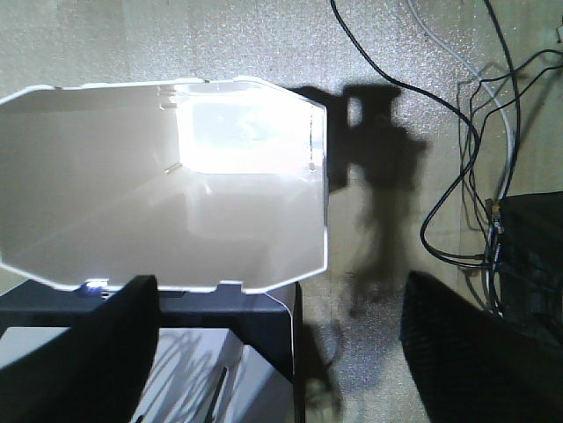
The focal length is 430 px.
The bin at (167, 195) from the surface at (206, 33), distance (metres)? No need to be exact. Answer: 0.33
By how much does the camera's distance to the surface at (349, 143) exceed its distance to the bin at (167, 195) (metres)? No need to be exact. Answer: 0.18
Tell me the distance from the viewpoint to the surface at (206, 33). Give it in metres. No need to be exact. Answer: 0.79
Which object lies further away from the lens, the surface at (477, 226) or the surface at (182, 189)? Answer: surface at (477, 226)
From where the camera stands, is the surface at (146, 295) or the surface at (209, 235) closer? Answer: surface at (146, 295)
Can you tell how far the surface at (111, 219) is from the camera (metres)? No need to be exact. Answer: 0.53
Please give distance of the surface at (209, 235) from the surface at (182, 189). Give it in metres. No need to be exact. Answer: 0.19
